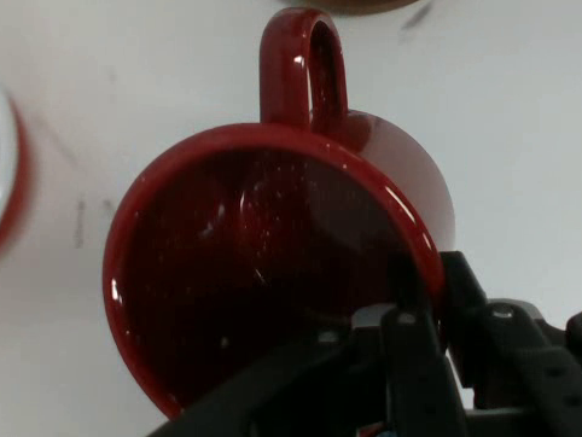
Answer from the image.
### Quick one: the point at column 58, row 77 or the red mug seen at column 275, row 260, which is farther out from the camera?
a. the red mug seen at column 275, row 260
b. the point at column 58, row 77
b

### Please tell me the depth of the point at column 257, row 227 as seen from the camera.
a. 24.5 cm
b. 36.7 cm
a

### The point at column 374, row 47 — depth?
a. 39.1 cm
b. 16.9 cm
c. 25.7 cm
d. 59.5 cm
a

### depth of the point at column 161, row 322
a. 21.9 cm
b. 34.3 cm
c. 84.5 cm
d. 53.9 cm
a

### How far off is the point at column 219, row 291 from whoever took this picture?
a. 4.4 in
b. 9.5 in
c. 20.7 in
b

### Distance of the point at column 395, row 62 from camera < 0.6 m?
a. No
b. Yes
b

